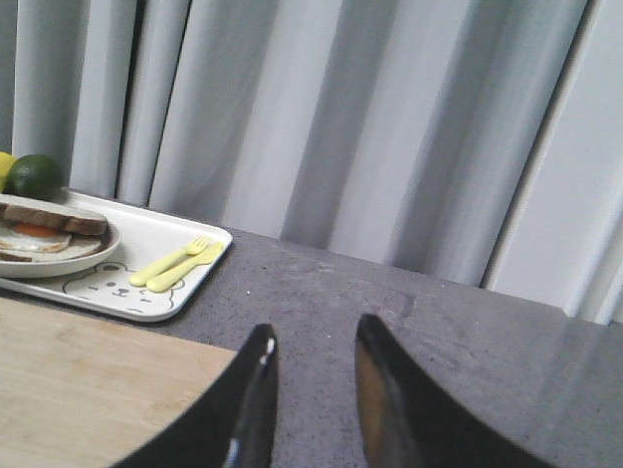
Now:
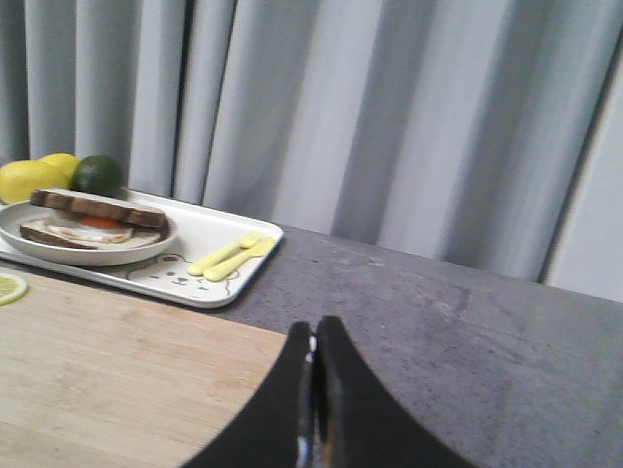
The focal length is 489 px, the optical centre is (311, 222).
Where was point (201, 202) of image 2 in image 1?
[147, 204]
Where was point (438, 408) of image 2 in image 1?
hidden
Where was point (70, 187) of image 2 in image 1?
[3, 190]
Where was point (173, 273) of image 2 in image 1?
[114, 283]
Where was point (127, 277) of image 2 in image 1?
[64, 289]
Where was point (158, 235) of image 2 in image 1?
[99, 243]
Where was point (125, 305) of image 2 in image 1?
[60, 321]
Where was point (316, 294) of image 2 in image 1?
[264, 303]
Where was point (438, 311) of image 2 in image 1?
[383, 318]
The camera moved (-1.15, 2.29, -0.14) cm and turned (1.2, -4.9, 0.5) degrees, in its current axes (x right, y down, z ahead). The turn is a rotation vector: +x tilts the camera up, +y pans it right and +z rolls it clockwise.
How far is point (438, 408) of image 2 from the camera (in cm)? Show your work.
In image 1: hidden, so can't triangulate
Estimated depth ≈ 42.4 cm
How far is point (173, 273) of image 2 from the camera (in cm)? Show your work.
In image 1: (114, 283)
Lens distortion: small
Corrected for the turn = (114, 283) rotated by (-1.2, 4.9, -0.5) degrees = (161, 293)
Disparity in y = 293 - 273 = 20 px
Pixels from centre = 293 - 222 = 71 px
Depth = (focal length · move down - pixels from centre · move ahead) / disparity = (489 · 2.29 - 71 · (-0.14)) / 20 = (1119.81 - (-9.94)) / 20 = 1129.75 / 20 = 56.5 cm
